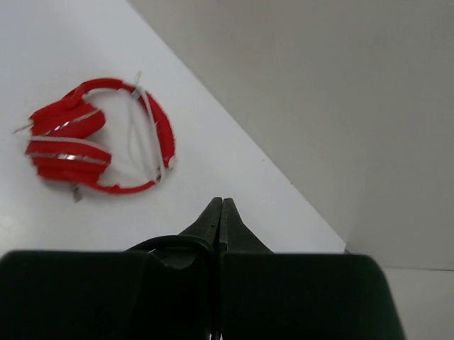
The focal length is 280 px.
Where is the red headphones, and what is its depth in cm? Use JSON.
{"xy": [65, 157], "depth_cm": 31.9}
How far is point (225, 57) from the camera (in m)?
0.48
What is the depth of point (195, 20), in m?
0.46
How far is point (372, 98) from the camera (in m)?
0.41
